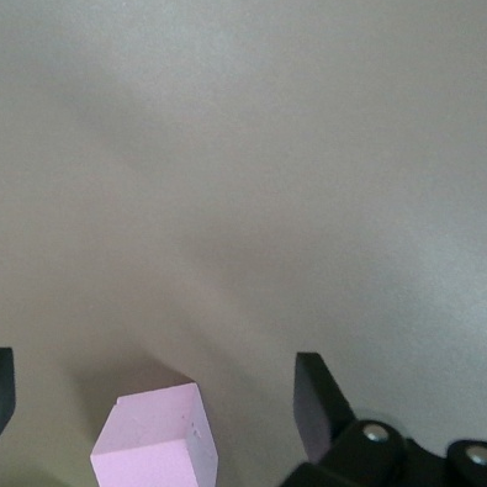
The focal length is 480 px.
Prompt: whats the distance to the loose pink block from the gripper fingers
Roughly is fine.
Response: 0.15 m

